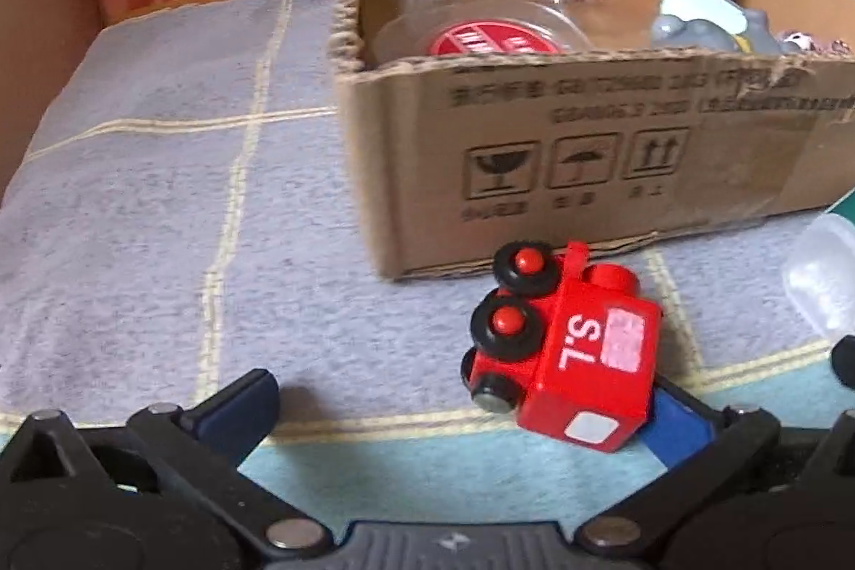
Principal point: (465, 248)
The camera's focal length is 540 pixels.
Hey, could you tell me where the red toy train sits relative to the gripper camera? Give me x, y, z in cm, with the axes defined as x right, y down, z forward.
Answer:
(2.8, 2.2, 13.2)
